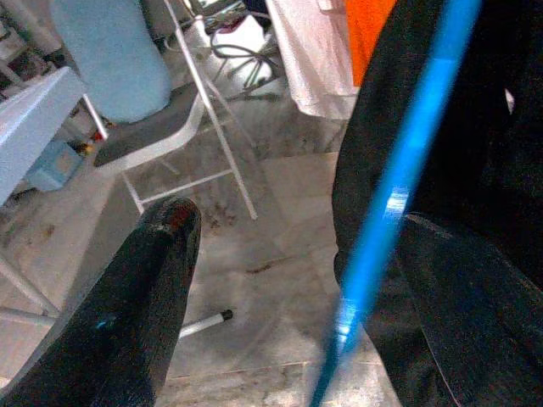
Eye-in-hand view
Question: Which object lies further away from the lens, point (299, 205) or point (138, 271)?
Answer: Point (299, 205)

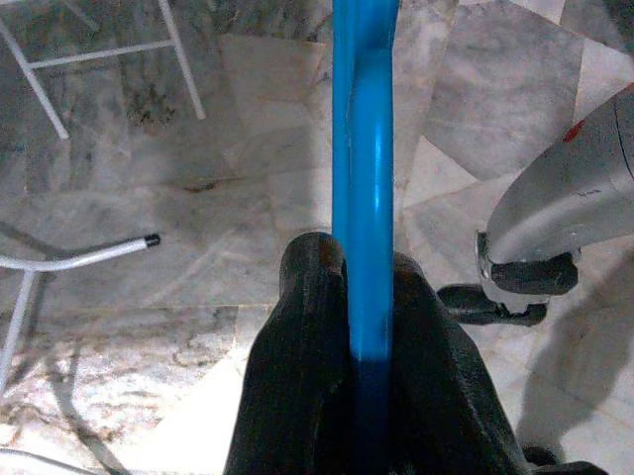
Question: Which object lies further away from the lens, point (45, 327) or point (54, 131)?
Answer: Point (54, 131)

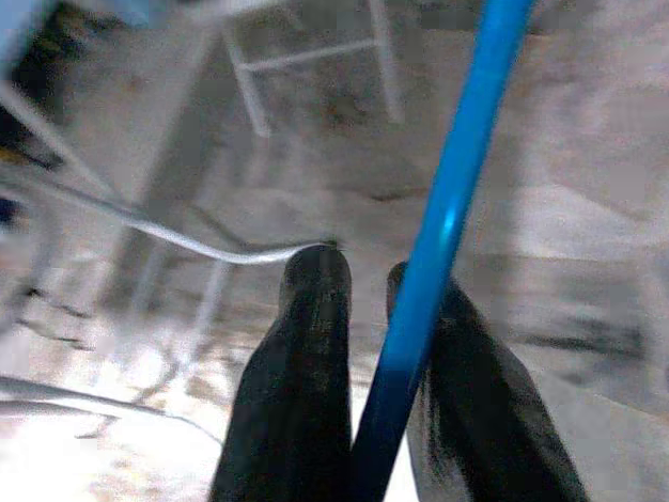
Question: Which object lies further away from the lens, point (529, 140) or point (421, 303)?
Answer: Point (529, 140)

